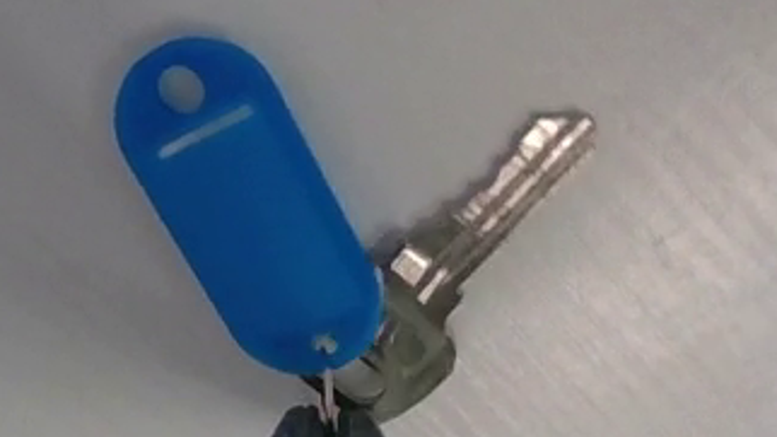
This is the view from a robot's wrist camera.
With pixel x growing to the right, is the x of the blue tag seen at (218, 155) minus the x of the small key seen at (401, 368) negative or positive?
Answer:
negative
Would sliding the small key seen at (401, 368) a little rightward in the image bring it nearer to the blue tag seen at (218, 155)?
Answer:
no
